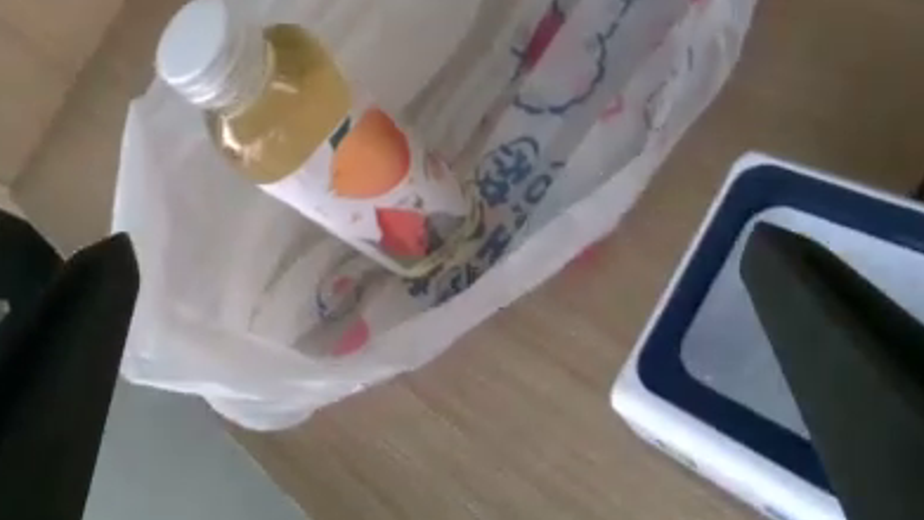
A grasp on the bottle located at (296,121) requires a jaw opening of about 0.055 metres.
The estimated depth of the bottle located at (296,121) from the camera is 0.301 metres.
